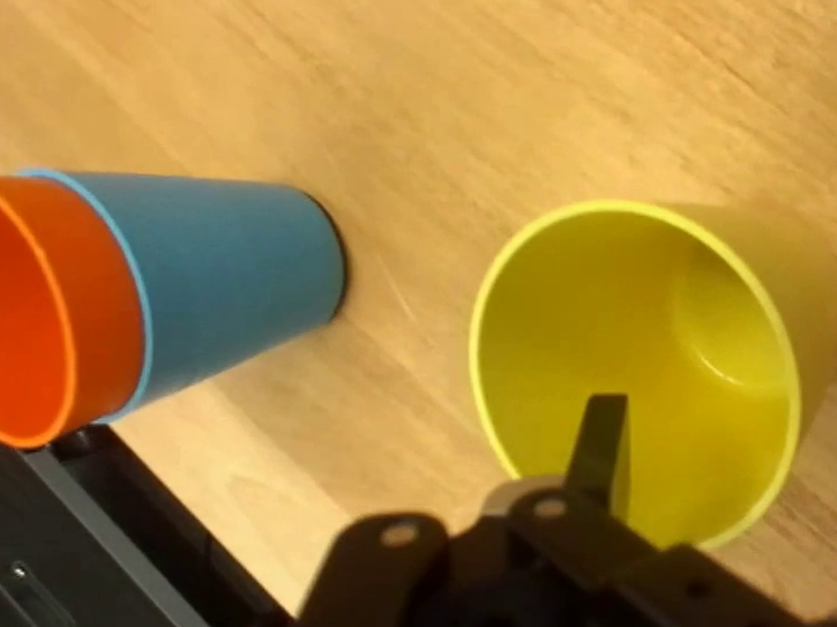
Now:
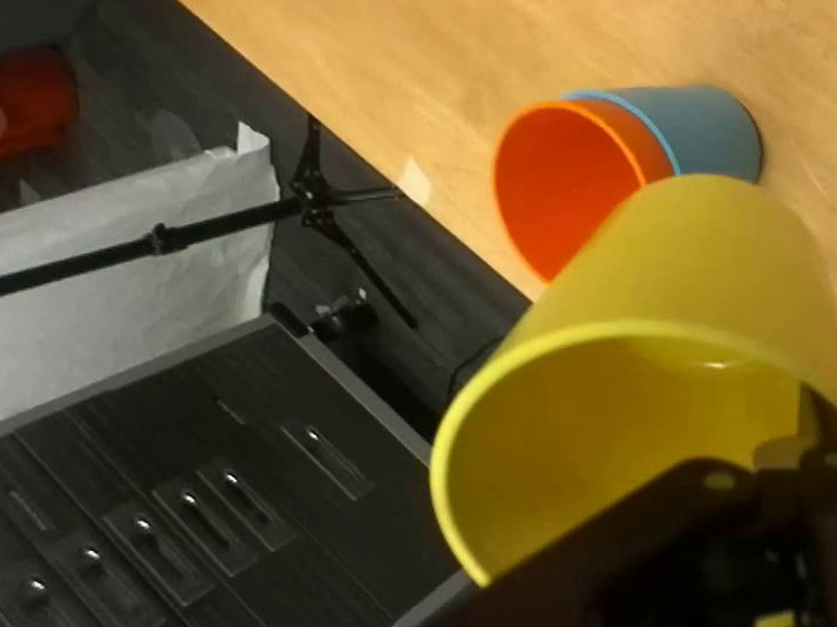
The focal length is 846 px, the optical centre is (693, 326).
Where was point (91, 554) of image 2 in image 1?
out of view
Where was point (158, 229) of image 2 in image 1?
out of view
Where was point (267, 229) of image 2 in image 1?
hidden
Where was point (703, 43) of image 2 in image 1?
[286, 135]
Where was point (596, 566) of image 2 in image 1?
on the gripper
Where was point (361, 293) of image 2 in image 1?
hidden
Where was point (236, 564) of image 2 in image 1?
out of view
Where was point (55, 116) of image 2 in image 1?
out of view
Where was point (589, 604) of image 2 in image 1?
on the gripper
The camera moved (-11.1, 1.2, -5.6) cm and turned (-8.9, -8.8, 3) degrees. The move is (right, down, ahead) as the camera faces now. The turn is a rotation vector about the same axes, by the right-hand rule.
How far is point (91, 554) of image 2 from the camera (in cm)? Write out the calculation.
In image 1: out of view, so can't triangulate
Estimated depth ≈ 126.8 cm
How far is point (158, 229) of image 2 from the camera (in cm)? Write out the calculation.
In image 1: out of view, so can't triangulate
Estimated depth ≈ 118.2 cm
